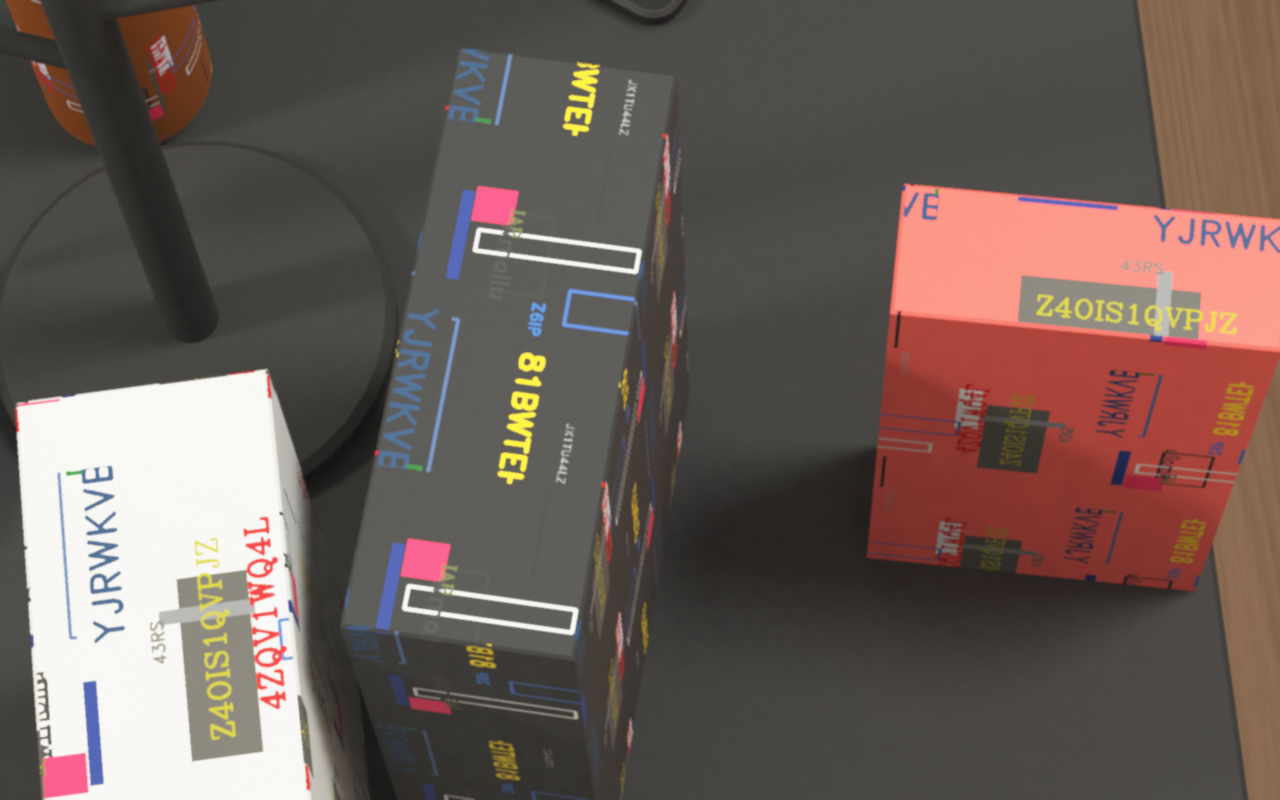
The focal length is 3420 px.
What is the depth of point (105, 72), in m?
0.875
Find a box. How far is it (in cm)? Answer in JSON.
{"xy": [1070, 384], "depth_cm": 87.8}
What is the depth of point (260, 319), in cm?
103.5
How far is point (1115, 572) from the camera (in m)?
1.000
